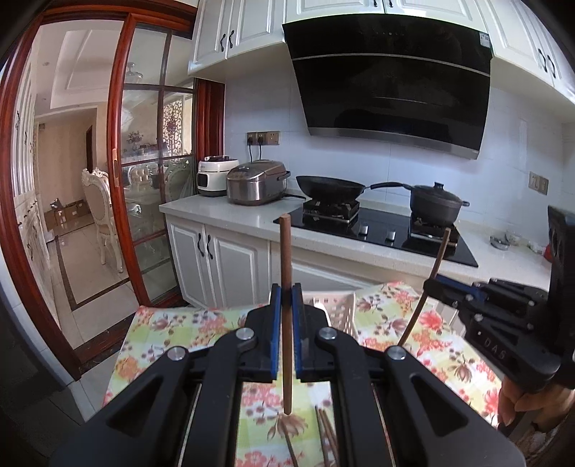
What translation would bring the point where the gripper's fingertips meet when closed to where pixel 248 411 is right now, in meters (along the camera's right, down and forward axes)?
(-0.063, 0.258, 0.151)

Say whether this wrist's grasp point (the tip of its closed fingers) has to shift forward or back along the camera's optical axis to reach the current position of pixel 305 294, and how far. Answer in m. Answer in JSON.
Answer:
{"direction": "forward", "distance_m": 0.243}

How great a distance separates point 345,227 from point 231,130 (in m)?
1.16

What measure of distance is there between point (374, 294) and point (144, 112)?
1545 mm

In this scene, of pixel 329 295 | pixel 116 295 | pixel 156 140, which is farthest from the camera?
pixel 116 295

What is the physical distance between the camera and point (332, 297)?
37.5 centimetres

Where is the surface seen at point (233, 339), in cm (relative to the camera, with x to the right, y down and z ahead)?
(-1.9, 3.6, 7.1)

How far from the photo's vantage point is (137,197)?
1151 millimetres

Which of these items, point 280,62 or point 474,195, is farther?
point 280,62

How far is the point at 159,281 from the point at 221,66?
151.3cm

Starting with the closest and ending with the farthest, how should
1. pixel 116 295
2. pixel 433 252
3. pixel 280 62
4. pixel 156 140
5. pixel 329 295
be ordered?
pixel 329 295
pixel 433 252
pixel 280 62
pixel 156 140
pixel 116 295

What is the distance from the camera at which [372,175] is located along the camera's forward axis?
1110mm

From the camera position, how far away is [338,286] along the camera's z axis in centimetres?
76.5

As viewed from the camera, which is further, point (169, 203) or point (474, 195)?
point (169, 203)

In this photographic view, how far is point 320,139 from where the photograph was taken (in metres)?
1.19

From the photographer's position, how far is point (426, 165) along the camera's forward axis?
0.95 meters

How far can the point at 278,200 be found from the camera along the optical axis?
1.23 m

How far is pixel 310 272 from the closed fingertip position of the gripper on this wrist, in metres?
0.69

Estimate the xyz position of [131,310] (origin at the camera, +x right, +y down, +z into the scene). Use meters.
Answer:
(-1.234, 0.595, 1.380)

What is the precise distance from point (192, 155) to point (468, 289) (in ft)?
5.63

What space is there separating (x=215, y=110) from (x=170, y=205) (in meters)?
0.81

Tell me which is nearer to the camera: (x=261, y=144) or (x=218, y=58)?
(x=218, y=58)

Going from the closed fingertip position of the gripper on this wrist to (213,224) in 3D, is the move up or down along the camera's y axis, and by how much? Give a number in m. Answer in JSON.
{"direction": "up", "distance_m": 0.089}

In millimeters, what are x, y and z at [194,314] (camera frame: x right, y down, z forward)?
(-233, 197, 503)

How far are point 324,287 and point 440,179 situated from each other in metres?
0.83

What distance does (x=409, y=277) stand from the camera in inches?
24.07

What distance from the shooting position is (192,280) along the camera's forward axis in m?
1.27
